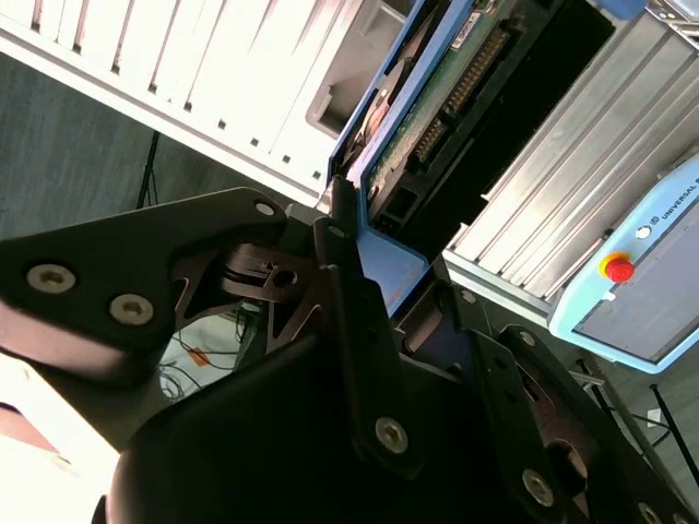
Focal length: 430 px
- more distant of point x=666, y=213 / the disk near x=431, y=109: Point x=666, y=213.
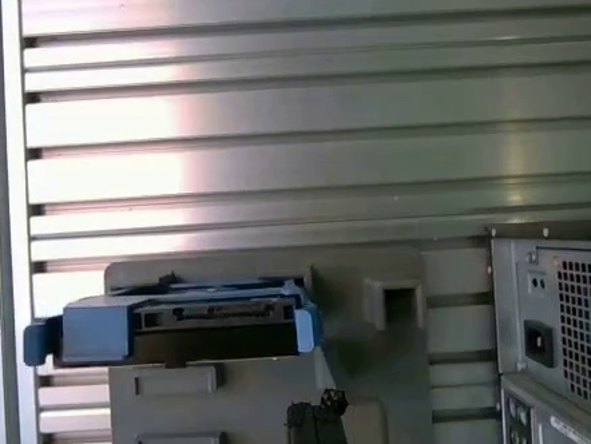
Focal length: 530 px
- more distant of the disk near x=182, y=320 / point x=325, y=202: Point x=325, y=202.
